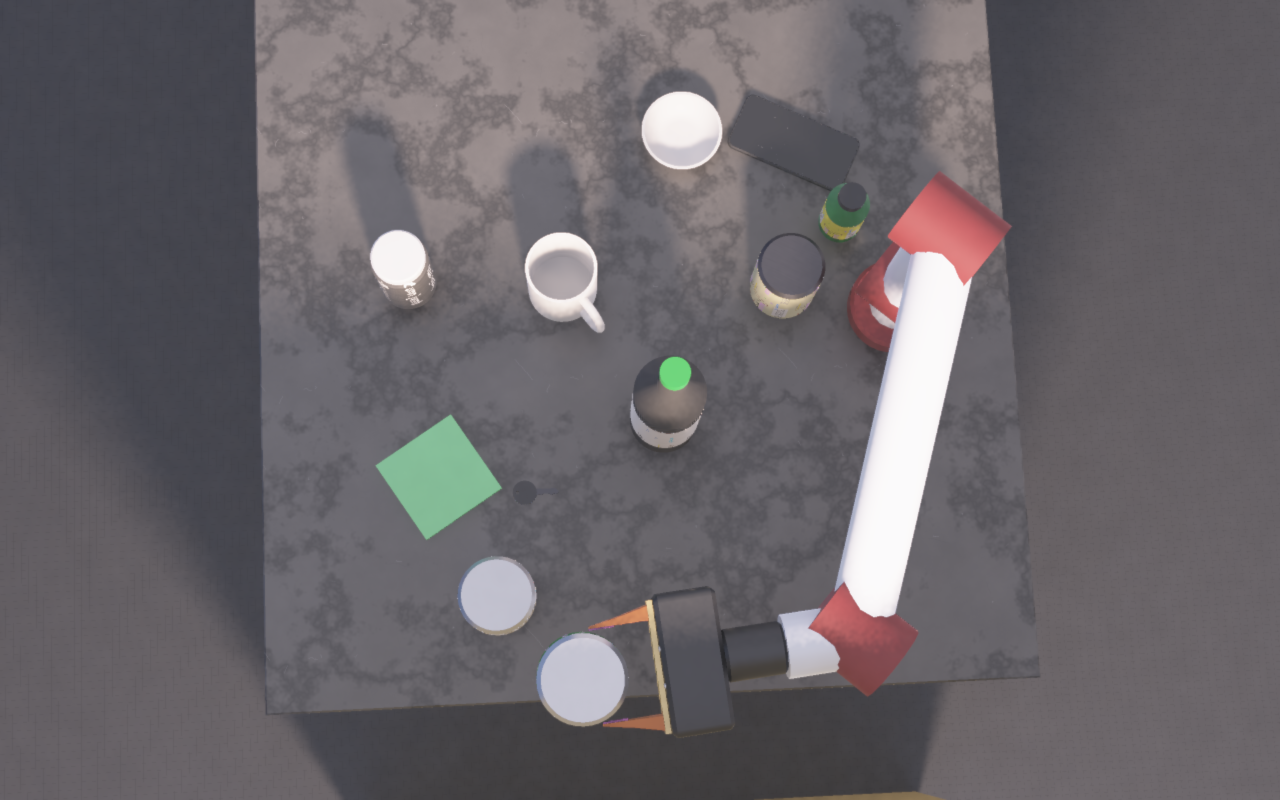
A grasp on the can at (497, 595) requires a jaw opening of about 0.08 m.
The breadth of the jar at (403, 269) is about 0.06 m.
